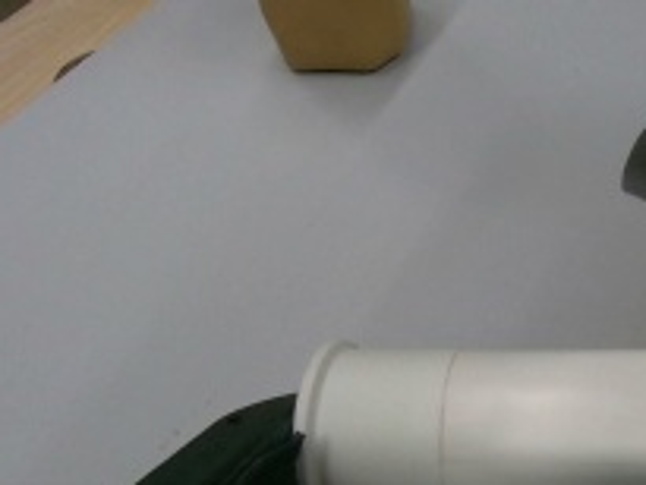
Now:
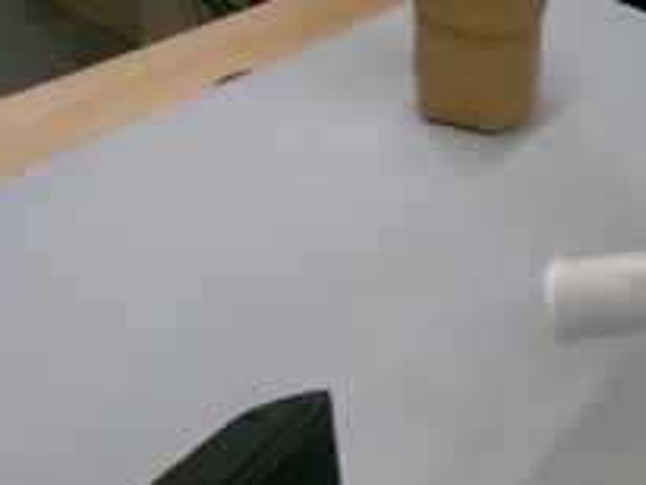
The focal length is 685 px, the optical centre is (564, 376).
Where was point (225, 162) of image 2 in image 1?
[83, 174]
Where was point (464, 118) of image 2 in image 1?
[336, 60]
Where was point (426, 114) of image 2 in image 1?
[294, 65]
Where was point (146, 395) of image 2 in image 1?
[59, 464]
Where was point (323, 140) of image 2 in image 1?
[186, 122]
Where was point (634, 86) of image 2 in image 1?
out of view
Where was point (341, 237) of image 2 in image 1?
[230, 233]
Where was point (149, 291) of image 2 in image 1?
[34, 346]
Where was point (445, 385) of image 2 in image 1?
hidden
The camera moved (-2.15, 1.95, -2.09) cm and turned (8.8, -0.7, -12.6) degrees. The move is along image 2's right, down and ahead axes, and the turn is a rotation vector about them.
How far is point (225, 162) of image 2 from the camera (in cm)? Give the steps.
In image 1: (83, 174)
Lens distortion: small
Corrected for the turn = (83, 174) rotated by (-8.8, 0.7, 12.6) degrees = (157, 192)
Parallax in x = 157 - 225 = -68 px
Pixels from centre = 157 - 564 = -407 px
Depth = (focal length × move right - pixels from centre × move ahead) / parallax = (685 × (-2.15) - (-407) × (-2.09)) / (-68) = (-1472.75 - 850.63) / (-68) = -2323.38 / (-68) = 34.2 cm
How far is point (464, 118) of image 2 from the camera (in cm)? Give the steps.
In image 1: (336, 60)
Lens distortion: small
Corrected for the turn = (336, 60) rotated by (-8.8, 0.7, 12.6) degrees = (417, 143)
Parallax in x = 417 - 464 = -47 px
Pixels from centre = 417 - 564 = -147 px
Depth = (focal length × move right - pixels from centre × move ahead) / parallax = (685 × (-2.15) - (-147) × (-2.09)) / (-47) = (-1472.75 - 307.23) / (-47) = -1779.98 / (-47) = 37.9 cm
